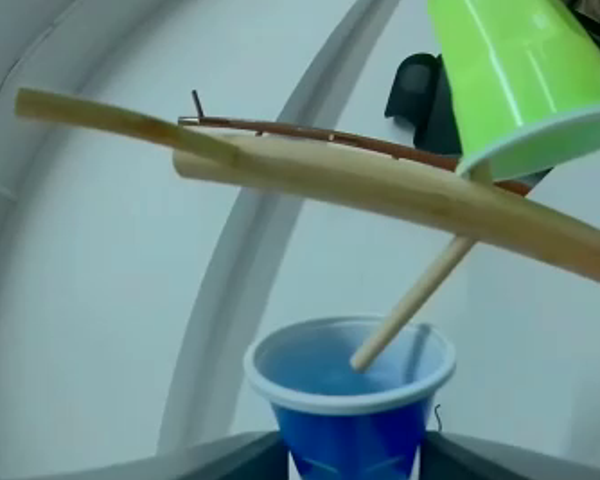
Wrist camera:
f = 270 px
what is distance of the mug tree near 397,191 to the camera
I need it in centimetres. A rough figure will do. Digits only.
9
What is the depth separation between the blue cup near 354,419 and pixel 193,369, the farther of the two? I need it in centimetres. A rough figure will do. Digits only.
73
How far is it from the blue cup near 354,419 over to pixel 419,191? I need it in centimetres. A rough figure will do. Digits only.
8
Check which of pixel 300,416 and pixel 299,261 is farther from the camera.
pixel 299,261
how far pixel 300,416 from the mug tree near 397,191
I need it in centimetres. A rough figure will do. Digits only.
8
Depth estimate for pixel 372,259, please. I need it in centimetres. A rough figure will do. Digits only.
85
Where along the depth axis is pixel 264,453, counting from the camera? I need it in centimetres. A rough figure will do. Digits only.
8
